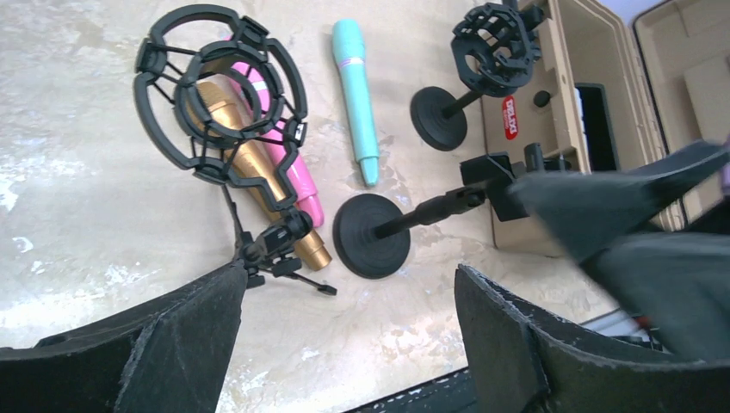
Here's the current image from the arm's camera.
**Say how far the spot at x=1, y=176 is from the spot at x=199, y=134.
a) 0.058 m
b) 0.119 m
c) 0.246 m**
c

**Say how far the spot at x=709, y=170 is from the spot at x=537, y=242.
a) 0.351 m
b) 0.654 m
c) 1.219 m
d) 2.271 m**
a

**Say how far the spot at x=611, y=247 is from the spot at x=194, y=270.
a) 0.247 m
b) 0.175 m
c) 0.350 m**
c

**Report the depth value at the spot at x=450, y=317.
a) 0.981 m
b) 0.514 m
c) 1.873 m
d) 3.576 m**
b

